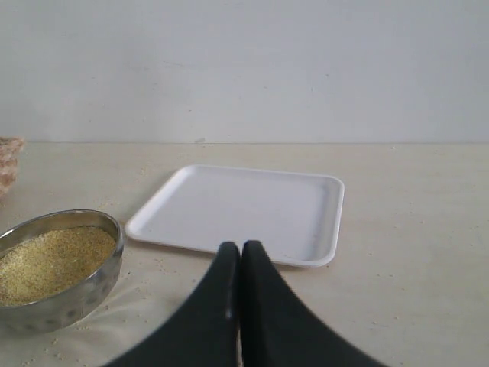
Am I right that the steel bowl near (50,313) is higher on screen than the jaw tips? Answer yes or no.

no

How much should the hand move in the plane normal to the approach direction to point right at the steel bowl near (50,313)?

left: 157 millimeters; down: 151 millimeters

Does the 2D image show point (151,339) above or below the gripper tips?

below

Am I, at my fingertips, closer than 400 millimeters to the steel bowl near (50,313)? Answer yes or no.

yes

